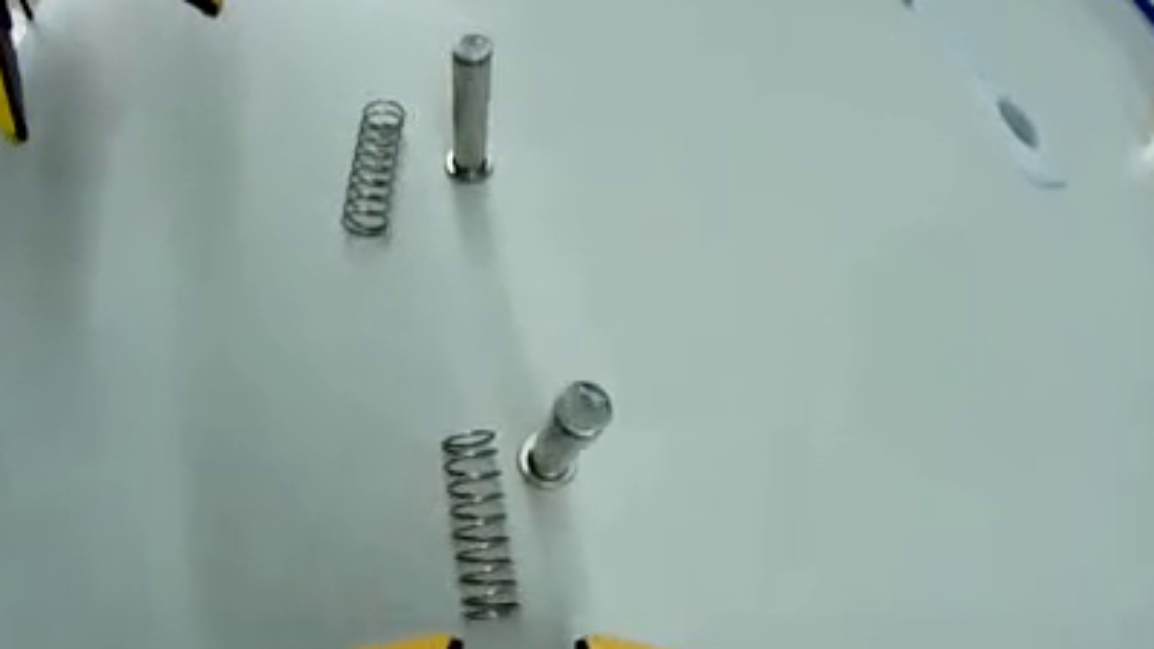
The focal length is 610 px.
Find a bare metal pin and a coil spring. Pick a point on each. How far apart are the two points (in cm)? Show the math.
Bare metal pin: pixel (468, 162), depth ≈ 20.0 cm
Coil spring: pixel (474, 480), depth ≈ 17.0 cm
Difference across the image ≈ 10.1 cm
Depth difference = 20.0 - 17.0 = 3.0 cm
Straight-line distance = sqrt(difference across the image^2 + depth difference^2) = sqrt(10.1^2 + 3.0^2) = 10.5 cm
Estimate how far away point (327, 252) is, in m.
0.19
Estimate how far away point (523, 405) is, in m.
0.18
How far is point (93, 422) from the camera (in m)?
0.16
